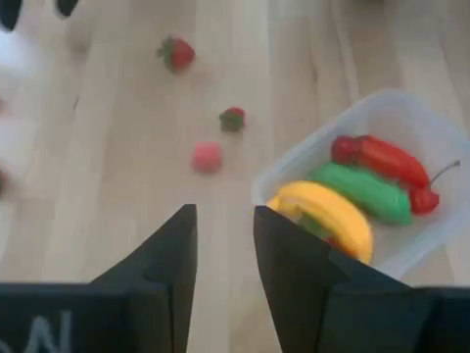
If the gripper needs to reach the yellow banana, does it go left or right from the camera's viewpoint? Right
With y measured downward from the top of the image, whose center has the higher y number, the yellow banana or the red pepper at x=384, y=156? The yellow banana
To come at the yellow banana from its side facing the gripper, should you approach it from its left or right, in the camera's view? Left
After exchanging the two side halves of this picture, would the right half contain the red pepper at x=384, y=156? No
To reach the red pepper at x=384, y=156 from the image centre, should the gripper move away from or towards the image's left edge? Away from
